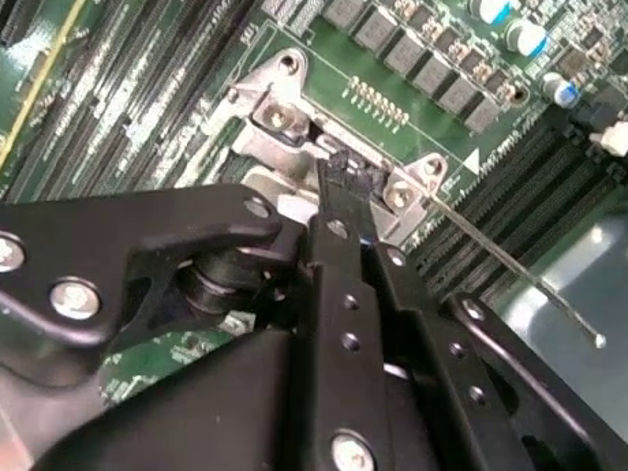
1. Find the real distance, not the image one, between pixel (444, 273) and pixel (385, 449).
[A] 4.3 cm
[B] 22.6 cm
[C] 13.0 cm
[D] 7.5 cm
C
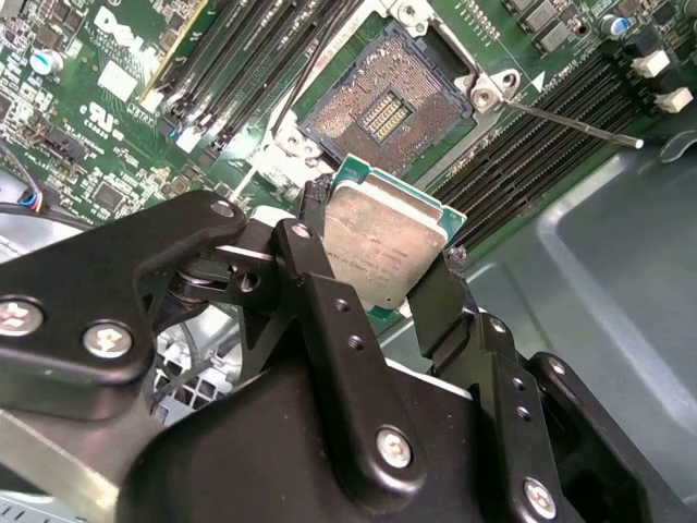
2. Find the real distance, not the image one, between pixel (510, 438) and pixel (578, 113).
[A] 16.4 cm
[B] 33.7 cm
A
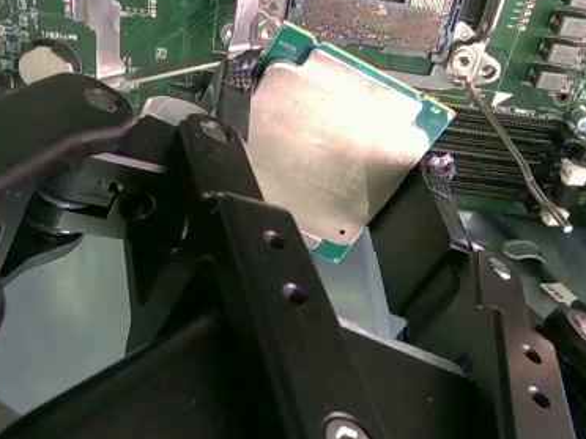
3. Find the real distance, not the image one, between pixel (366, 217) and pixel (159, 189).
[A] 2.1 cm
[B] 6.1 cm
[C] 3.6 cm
B
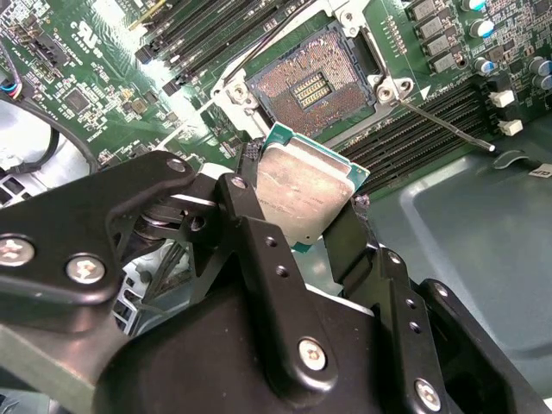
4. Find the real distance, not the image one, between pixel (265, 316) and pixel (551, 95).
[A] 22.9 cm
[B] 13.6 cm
A
